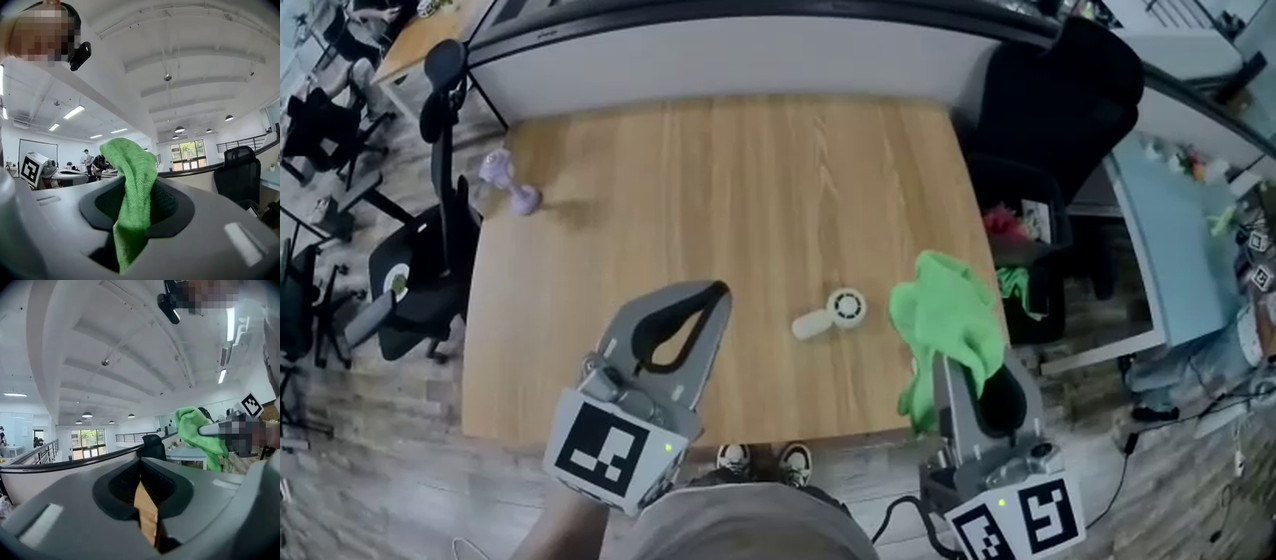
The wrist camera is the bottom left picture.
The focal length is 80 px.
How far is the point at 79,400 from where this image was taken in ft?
14.353

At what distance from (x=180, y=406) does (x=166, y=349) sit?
380.9 cm

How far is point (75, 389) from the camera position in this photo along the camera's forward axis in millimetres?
3365

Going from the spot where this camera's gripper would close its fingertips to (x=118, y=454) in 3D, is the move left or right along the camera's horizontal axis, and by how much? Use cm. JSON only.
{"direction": "left", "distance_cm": 24.4}

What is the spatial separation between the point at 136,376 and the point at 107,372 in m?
1.365

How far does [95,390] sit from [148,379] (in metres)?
3.026

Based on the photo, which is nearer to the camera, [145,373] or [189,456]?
[189,456]

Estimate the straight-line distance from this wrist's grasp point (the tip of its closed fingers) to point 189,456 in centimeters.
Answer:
133.3

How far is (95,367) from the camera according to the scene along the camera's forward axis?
2.752 metres

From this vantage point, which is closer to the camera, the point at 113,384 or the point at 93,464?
the point at 93,464

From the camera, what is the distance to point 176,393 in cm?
526.5

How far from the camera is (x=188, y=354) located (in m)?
2.261

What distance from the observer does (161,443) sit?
1.262 metres

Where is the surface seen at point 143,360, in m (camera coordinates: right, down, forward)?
(0.150, -2.238, 2.707)

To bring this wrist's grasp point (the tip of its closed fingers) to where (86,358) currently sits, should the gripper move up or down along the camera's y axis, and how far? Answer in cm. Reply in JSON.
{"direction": "up", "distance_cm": 220.5}

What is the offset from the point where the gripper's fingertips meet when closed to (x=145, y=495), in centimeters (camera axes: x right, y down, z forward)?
(3.2, 50.7, 37.2)

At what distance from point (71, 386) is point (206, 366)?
21.077 ft

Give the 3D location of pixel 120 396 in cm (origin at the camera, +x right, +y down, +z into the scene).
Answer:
(-130.6, -160.9, 550.9)

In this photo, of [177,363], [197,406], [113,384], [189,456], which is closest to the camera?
[189,456]

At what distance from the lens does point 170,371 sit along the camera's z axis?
3.410 m

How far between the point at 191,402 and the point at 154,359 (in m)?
3.714

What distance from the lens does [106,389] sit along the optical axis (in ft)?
14.911

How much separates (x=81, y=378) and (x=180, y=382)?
526.6 centimetres

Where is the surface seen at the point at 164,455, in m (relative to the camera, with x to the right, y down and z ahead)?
(0.384, 0.549, 1.193)

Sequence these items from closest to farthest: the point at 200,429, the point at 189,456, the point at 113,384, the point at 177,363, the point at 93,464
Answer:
the point at 200,429 → the point at 93,464 → the point at 189,456 → the point at 177,363 → the point at 113,384

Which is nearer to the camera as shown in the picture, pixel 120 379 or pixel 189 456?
pixel 189 456

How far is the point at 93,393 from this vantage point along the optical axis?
420.8cm
